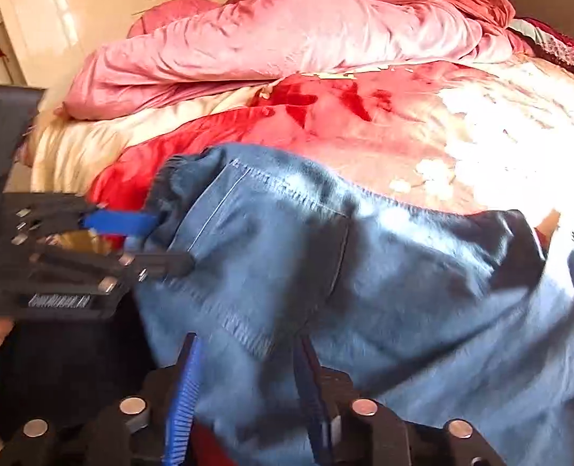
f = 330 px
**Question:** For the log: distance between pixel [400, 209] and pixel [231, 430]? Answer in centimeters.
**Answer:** 17.0 centimetres

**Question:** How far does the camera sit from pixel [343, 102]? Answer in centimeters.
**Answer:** 38.2 centimetres

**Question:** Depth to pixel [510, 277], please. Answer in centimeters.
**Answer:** 15.8 centimetres

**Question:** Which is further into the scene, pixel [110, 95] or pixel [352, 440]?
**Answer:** pixel [110, 95]

